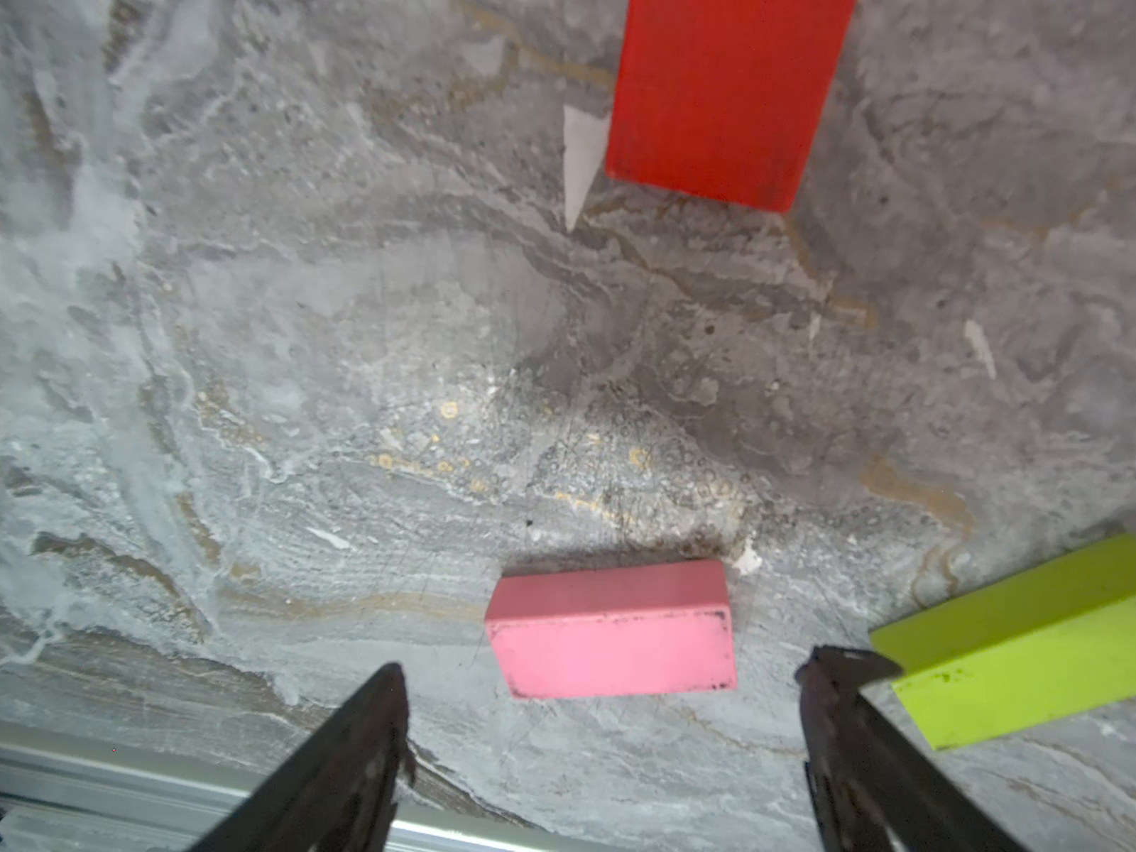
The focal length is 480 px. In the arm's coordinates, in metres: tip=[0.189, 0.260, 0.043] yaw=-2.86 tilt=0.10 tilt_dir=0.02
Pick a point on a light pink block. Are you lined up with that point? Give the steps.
Light pink block: at (618, 631)
Spot straight below the gripper: (618, 621)
Error right in the image ≈ -0.001 m
Error up in the image ≈ -0.003 m
Image right, in the arm's axes = (cos(yaw), sin(yaw)) = (cos(-2.86), sin(-2.86)) = (-0.961, -0.278)
Image up, in the arm's axes = (-sin(yaw), cos(yaw)) = (0.278, -0.961)
Move = error right × image right + error up × image up = -0.001 × (-0.961, -0.278) + (-0.003) × (0.278, -0.961) = (0.000, 0.003) m
Target = tip + move = (0.189, 0.260) + (0.000, 0.003) = (0.189, 0.263) m
Distance to move = √(0.000² + 0.003²) = 0.003 m
Lined up (within 0.02 m)? 0.003 < 0.02, so yes
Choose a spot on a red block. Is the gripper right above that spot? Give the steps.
Red block: at (728, 66)
Spot straight below the gripper: (618, 621)
Error right in the image ≈ 0.013 m
Error up in the image ≈ 0.099 m
Image right, in the arm's axes = (cos(yaw), sin(yaw)) = (cos(-2.86), sin(-2.86)) = (-0.961, -0.278)
Image up, in the arm's axes = (-sin(yaw), cos(yaw)) = (0.278, -0.961)
Move = error right × image right + error up × image up = 0.013 × (-0.961, -0.278) + 0.099 × (0.278, -0.961) = (0.015, -0.099) m
Target = tip + move = (0.189, 0.260) + (0.015, -0.099) = (0.204, 0.161) m
Distance to move = √(0.015² + (-0.099)²) = 0.100 m
Lined up (within 0.02 m)? 0.100 ≥ 0.02, so no
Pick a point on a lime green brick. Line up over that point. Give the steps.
Lime green brick: at (1087, 631)
Spot straight below the gripper: (618, 621)
Error right in the image ≈ 0.099 m
Error up in the image ≈ 0.007 m, ignoring height (the point only appears below the landing spot because of the viewpoint)
Image right, in the arm's axes = (cos(yaw), sin(yaw)) = (cos(-2.86), sin(-2.86)) = (-0.961, -0.278)
Image up, in the arm's axes = (-sin(yaw), cos(yaw)) = (0.278, -0.961)
Move = error right × image right + error up × image up = 0.099 × (-0.961, -0.278) + 0.007 × (0.278, -0.961) = (-0.093, -0.034) m
Target = tip + move = (0.189, 0.260) + (-0.093, -0.034) = (0.096, 0.226) m
Distance to move = √((-0.093)² + (-0.034)²) = 0.099 m
Lined up already (within 0.02 m)? 0.099 ≥ 0.02, so no
